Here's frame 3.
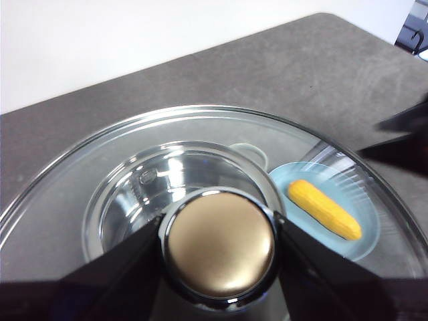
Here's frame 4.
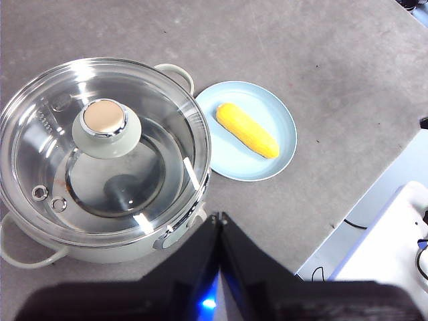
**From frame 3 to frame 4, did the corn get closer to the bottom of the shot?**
no

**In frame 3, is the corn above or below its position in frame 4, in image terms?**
below

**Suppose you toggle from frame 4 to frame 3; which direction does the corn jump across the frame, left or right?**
right

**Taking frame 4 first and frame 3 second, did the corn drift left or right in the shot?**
right

